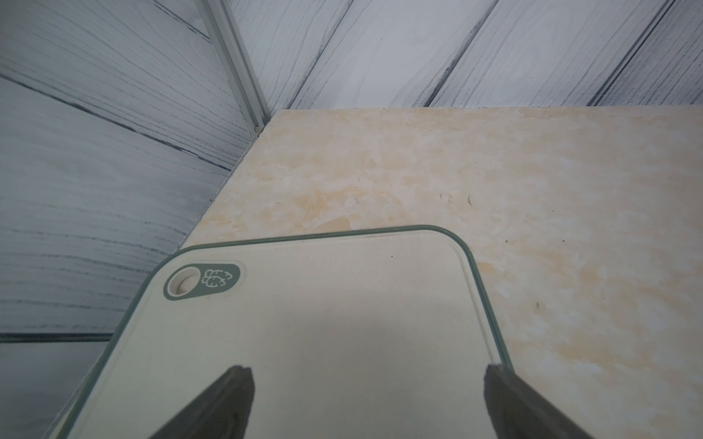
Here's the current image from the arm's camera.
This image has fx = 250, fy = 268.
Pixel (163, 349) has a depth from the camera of 17.4 cm.
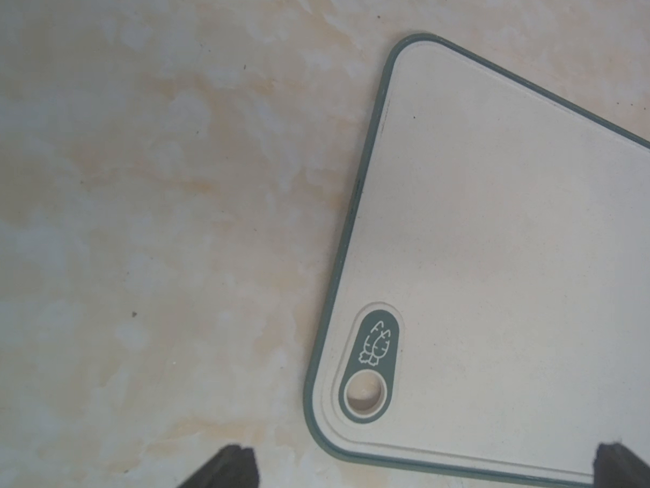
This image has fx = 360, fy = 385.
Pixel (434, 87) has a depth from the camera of 25.6 cm.
